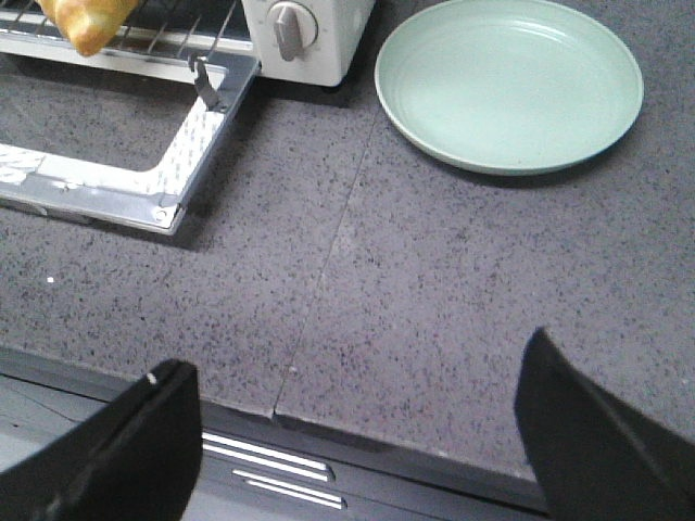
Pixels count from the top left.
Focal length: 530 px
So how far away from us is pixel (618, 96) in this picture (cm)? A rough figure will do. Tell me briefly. Looking through the camera, pixel (618, 96) is about 40 cm away.
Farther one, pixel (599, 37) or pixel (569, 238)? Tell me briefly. From the camera's viewpoint, the farther of pixel (599, 37) and pixel (569, 238) is pixel (599, 37).
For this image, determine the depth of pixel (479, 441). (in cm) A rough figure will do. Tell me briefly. From where the picture was taken, pixel (479, 441) is about 29 cm away.
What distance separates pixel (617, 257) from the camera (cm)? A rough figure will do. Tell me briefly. The distance between the lens and pixel (617, 257) is 35 cm.
